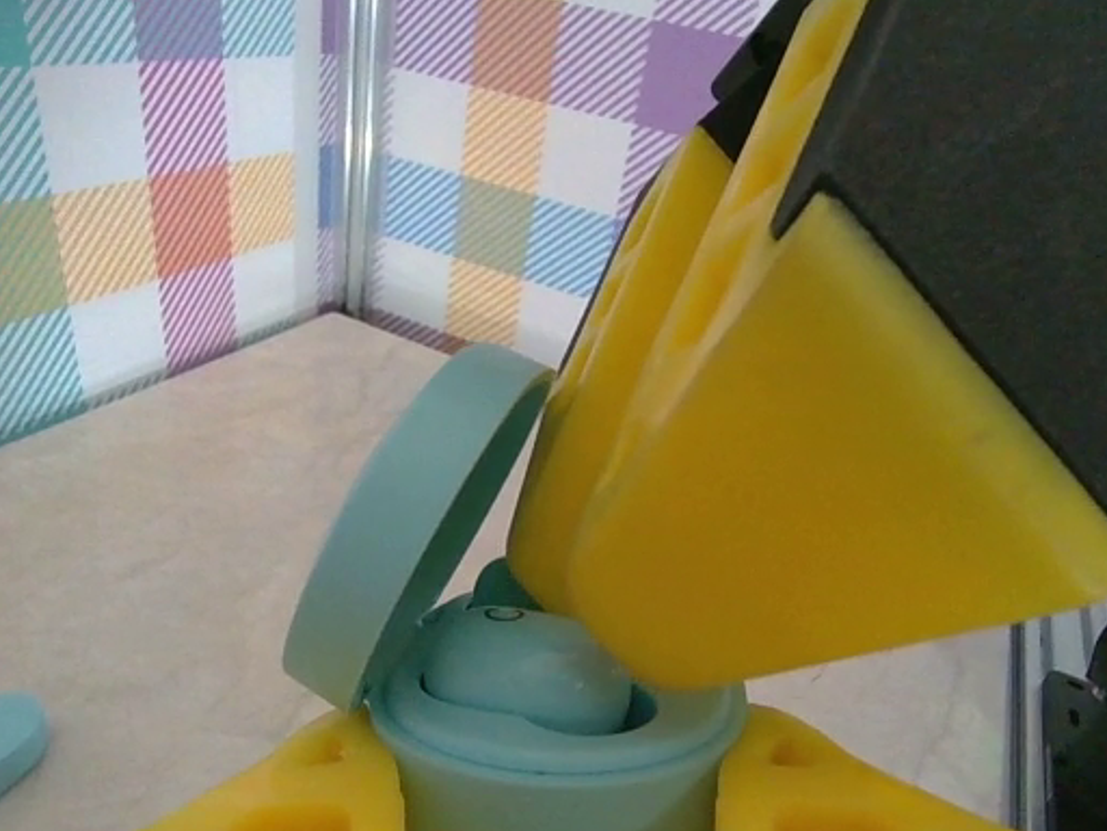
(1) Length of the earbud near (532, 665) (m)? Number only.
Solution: 0.020
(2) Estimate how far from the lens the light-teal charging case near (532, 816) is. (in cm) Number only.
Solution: 7.2
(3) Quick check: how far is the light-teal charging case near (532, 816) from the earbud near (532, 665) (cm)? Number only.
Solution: 1.4
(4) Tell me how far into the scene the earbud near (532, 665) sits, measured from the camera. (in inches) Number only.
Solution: 3.2
